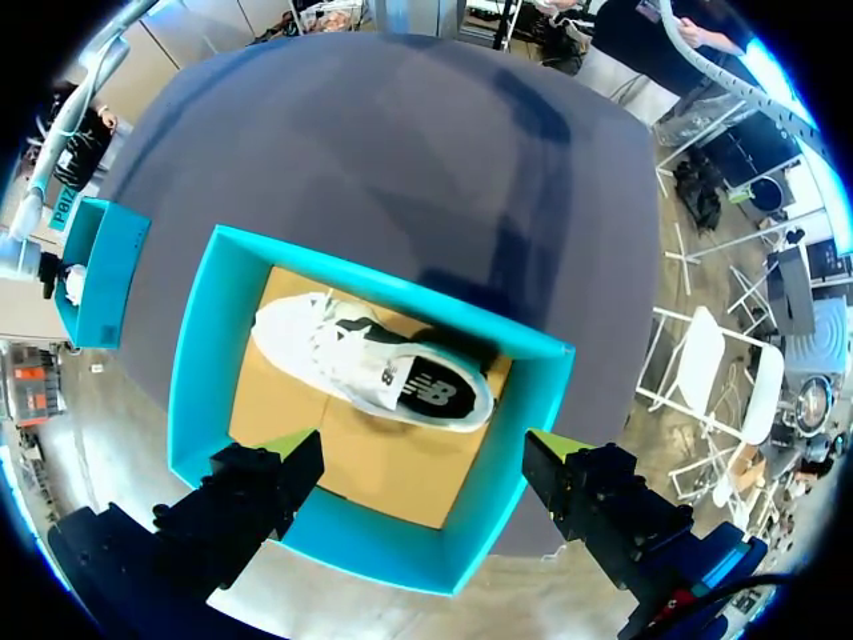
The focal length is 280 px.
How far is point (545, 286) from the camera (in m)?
0.37
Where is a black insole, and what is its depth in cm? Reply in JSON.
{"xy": [436, 392], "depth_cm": 30.4}
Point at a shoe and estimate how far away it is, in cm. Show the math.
Position in the image: (329, 343)
Endpoints: (353, 404), (390, 331)
Span in pixels = sqrt((390 - 353)^2 + (404 - 331)^2) = 82 px
True span ≈ 8.1 cm
Distance from the camera = focal length * true span / span in pixels = 280 * 8.1 / 82 = 27.7 cm
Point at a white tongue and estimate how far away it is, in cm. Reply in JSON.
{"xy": [380, 383], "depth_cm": 24.7}
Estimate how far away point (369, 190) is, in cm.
37.0
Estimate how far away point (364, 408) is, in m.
0.24
